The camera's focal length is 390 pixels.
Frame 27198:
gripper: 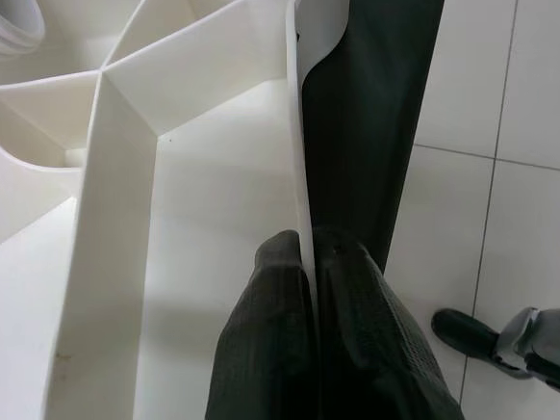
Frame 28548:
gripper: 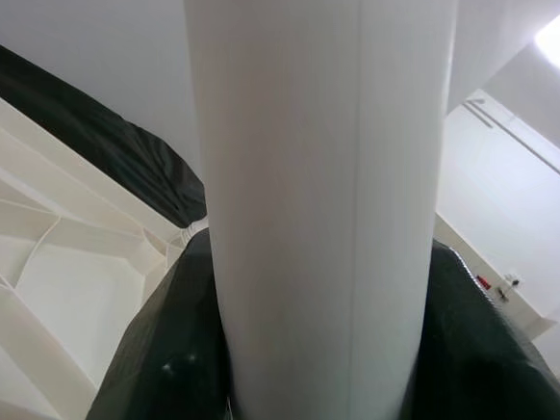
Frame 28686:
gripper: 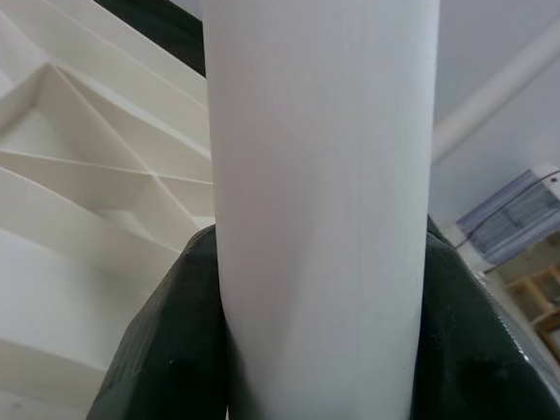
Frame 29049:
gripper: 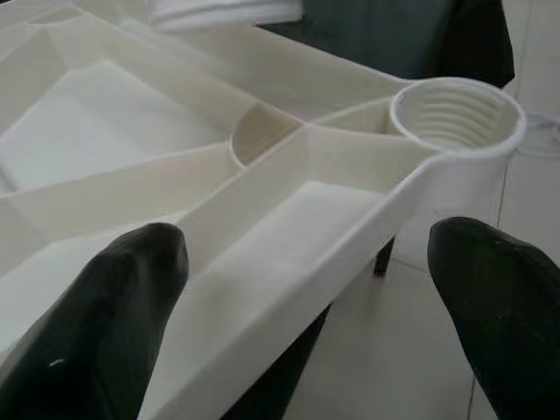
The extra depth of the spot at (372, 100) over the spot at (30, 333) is 13.7 cm.
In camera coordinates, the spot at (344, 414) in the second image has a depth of 5.8 cm.
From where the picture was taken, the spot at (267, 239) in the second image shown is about 5.3 cm away.
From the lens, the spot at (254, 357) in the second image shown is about 5.8 cm away.
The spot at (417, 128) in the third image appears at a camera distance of 5.8 cm.
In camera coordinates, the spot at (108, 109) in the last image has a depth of 23.3 cm.
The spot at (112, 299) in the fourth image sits 6.4 cm from the camera.
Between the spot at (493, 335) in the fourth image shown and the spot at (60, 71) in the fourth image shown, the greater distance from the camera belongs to the spot at (60, 71) in the fourth image shown.
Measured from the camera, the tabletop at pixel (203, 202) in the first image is 14.1 cm away.
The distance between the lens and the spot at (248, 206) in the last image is 16.5 cm.
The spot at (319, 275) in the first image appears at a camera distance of 7.6 cm.
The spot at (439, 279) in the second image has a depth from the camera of 6.4 cm.
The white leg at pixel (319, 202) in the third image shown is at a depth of 5.5 cm.
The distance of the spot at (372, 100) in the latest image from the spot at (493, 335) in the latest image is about 14.2 cm.
